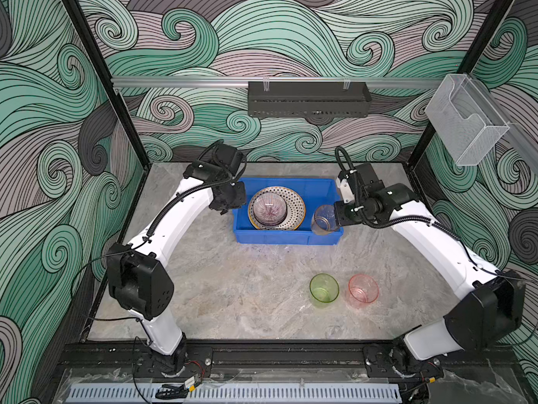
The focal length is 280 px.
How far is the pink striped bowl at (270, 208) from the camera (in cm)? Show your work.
Real span ≈ 11.3 cm
Edge pixels: (258, 220), (281, 197)
Apparent span = √((281 − 258)² + (220 − 197)²) = 33 px
Depth = focal length × real span ÷ apparent span = 280 × 11.3 ÷ 33 = 95.9 cm
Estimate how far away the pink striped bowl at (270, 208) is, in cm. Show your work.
Real span ≈ 11.3 cm
Edge pixels: (258, 196), (281, 220)
Apparent span = √((281 − 258)² + (220 − 196)²) = 33 px
Depth = focal length × real span ÷ apparent span = 280 × 11.3 ÷ 33 = 95.9 cm
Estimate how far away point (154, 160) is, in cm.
126.4
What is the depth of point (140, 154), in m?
1.20
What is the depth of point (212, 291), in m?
0.88
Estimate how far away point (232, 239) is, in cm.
98.0
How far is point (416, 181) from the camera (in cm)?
123.8
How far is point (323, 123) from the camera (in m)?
1.13
